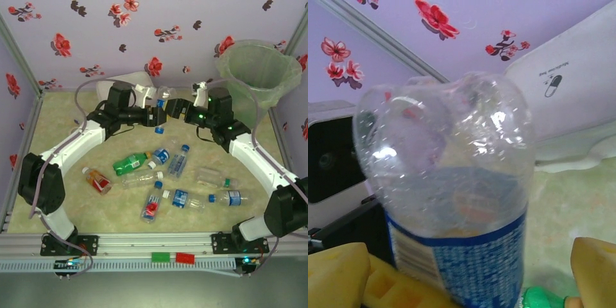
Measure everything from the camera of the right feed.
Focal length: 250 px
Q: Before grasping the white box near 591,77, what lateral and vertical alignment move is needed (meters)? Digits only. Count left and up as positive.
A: (-0.174, 0.025)
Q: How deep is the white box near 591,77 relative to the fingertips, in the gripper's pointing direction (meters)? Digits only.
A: 0.288
